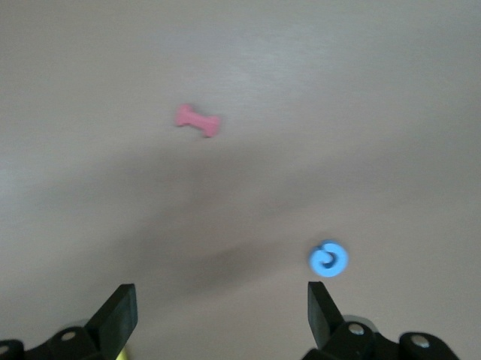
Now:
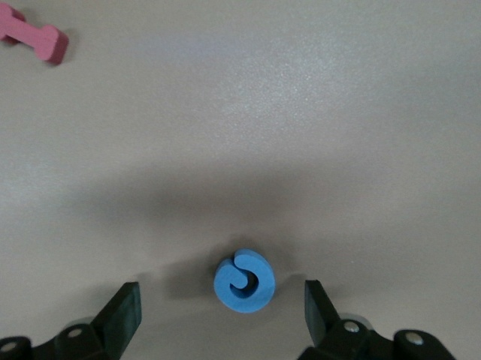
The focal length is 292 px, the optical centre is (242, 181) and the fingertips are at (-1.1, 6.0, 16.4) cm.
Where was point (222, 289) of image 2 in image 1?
[314, 264]
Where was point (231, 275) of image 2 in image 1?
[319, 256]
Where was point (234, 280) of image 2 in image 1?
[322, 259]
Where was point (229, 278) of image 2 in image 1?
[318, 257]
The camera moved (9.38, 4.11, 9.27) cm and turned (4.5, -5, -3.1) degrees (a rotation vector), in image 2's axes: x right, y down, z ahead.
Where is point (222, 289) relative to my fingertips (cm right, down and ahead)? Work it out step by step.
Match in image 1: (314, 264)
Lens distortion: small
Without the rotation = (314, 264) rotated by (-4.5, 5, 3.1) degrees = (339, 297)
Disparity in x = 339 - 222 = 117 px
Pixels from centre = 339 - 242 = 97 px
Depth = (focal length * move right - pixels from centre * move ahead) / disparity = (292 * 9.38 - 97 * 9.27) / 117 = (2738.96 - 899.19) / 117 = 1839.77 / 117 = 15.7 cm
Right of the camera = (x - centre x) * depth / focal length = (222 - 242) * 15.7 / 292 = -1.1 cm
Down from the camera = (y - centre y) * depth / focal length = (289 - 181) * 15.7 / 292 = 5.8 cm
From the fingertips = (right, down, depth) - fingertips = (-1.1, 5.8, 15.7) - (-1.1, 6.0, 16.4) = (0.0, -0.2, -0.7) cm
If I closed now, would that point be between the fingertips? yes
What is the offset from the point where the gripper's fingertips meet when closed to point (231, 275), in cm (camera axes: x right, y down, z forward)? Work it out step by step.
Match in image 1: (319, 256)
Lens distortion: small
Without the rotation = (319, 256) rotated by (-4.5, 5, 3.1) degrees = (344, 288)
Disparity in x = 344 - 231 = 113 px
Pixels from centre = 344 - 242 = 102 px
Depth = (focal length * move right - pixels from centre * move ahead) / disparity = (292 * 9.38 - 102 * 9.27) / 113 = (2738.96 - 945.54) / 113 = 1793.42 / 113 = 15.9 cm
Right of the camera = (x - centre x) * depth / focal length = (231 - 242) * 15.9 / 292 = -0.6 cm
Down from the camera = (y - centre y) * depth / focal length = (275 - 181) * 15.9 / 292 = 5.1 cm
From the fingertips = (right, down, depth) - fingertips = (-0.6, 5.1, 15.9) - (-1.1, 6.0, 16.4) = (0.5, -0.9, -0.5) cm
If I closed now, would that point be between the fingertips? yes
